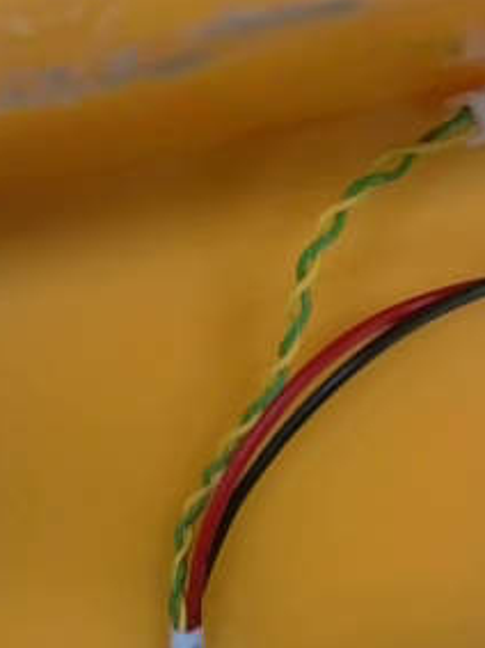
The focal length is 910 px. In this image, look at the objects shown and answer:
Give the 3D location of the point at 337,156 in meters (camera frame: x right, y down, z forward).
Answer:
(0.011, -0.020, 0.110)

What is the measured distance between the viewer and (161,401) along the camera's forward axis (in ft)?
0.381

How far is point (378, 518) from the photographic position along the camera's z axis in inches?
4.70

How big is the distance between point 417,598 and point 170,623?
3.4 cm

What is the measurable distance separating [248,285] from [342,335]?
1.3 cm

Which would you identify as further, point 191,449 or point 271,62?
point 191,449

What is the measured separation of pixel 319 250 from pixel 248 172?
0.50 inches

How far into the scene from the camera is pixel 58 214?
0.112m

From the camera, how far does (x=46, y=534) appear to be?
12.0 centimetres

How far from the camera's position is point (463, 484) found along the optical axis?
11.8cm

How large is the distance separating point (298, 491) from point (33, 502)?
0.036 m

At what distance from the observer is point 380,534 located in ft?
0.393

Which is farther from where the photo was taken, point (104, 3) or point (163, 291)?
point (163, 291)

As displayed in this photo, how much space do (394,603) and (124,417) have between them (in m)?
0.045

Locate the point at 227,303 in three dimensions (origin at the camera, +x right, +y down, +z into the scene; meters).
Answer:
(-0.002, -0.002, 0.114)

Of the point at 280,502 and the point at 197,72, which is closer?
the point at 197,72

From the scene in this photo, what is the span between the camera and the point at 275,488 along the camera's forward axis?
11.9cm

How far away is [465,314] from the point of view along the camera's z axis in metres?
0.114

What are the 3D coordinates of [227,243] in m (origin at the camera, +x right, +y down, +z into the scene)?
(-0.002, -0.010, 0.112)

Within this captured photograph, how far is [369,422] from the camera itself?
117 millimetres

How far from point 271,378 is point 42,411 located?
30 millimetres
